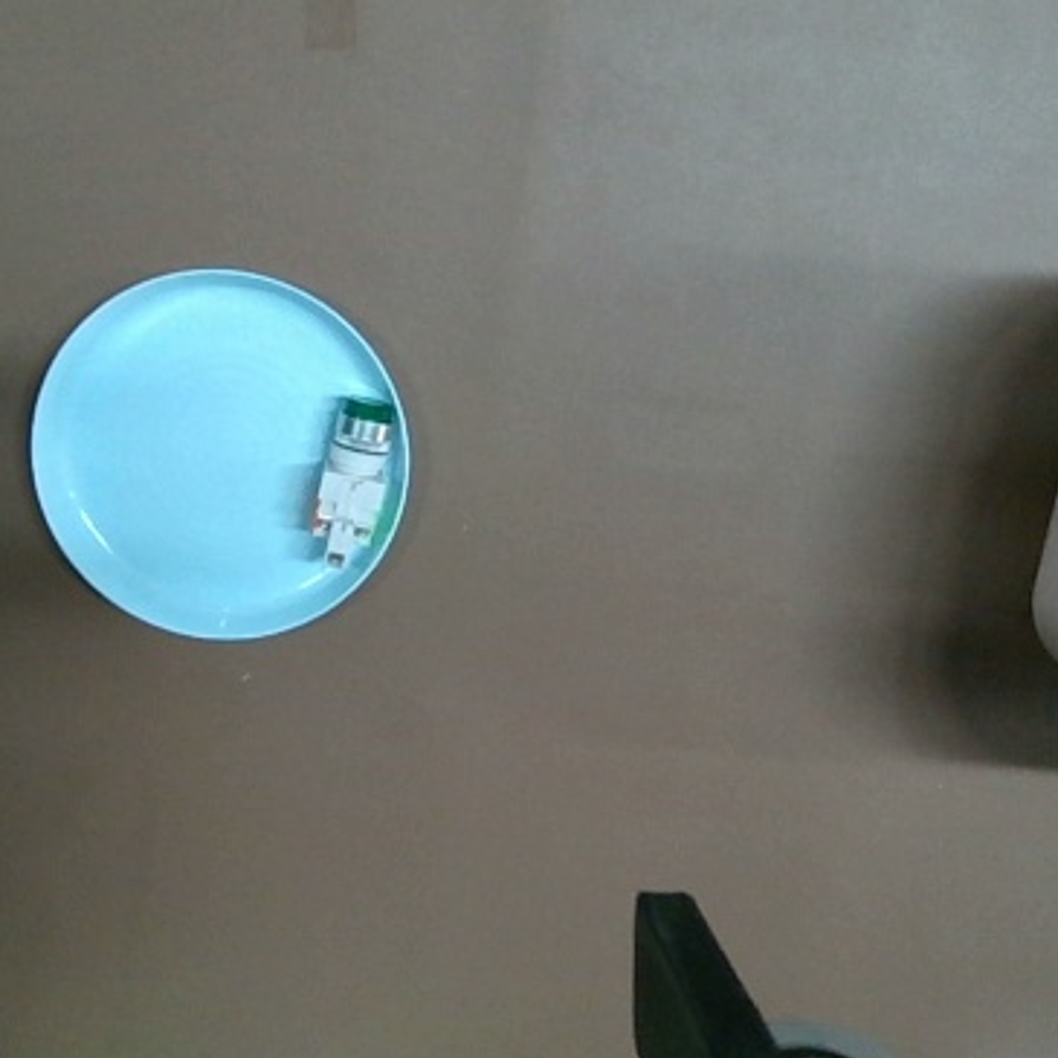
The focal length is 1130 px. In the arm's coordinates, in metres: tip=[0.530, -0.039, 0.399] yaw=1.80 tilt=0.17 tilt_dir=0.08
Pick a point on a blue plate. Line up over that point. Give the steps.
Blue plate: at (195, 447)
Where the gripper would land: (379, 422)
Offset right in the picture ≈ -0.092 m
Offset up in the picture ≈ -0.016 m
Picture right, in the arm's axes = (cos(yaw), sin(yaw)) = (cos(1.80), sin(1.80)) = (-0.227, 0.974)
Picture up, in the arm's axes = (-sin(yaw), cos(yaw)) = (-0.974, -0.227)
Move = offset right × picture right + offset up × picture up = -0.092 × (-0.227, 0.974) + (-0.016) × (-0.974, -0.227) = (0.036, -0.086) m
New position = tip + move = (0.530, -0.039) + (0.036, -0.086) = (0.566, -0.125) m
Distance to move = √(0.036² + (-0.086)²) = 0.093 m
Already lined up (within 0.02 m)? 0.093 ≥ 0.02, so no
